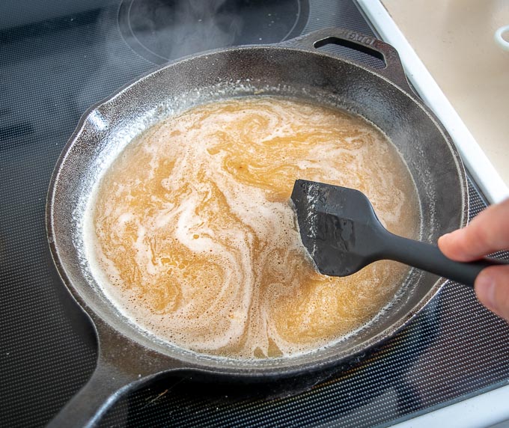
The width across the black silicone spatula works out to 52 millimetres.
Based on the photo, the length of the skillet helper handle at (359, 46) is estimated at 105 millimetres.
Between the spatula handle at (434, 259) and the skillet helper handle at (359, 46), the more distant from the lens is the skillet helper handle.
